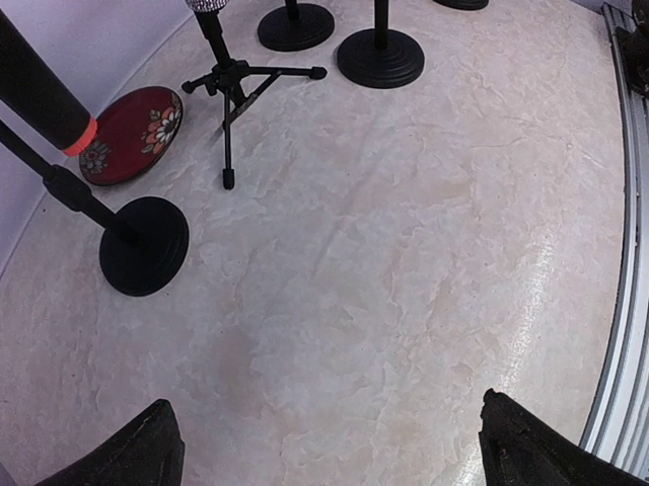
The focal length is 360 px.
distance from camera to pixel (474, 426)? No need to be exact.
0.26 m
What's the range from the camera to pixel (126, 391)? No need to be exact.
0.29 m
how far away is pixel (296, 444) from the camera in this shot
No need to be exact.
0.27 m
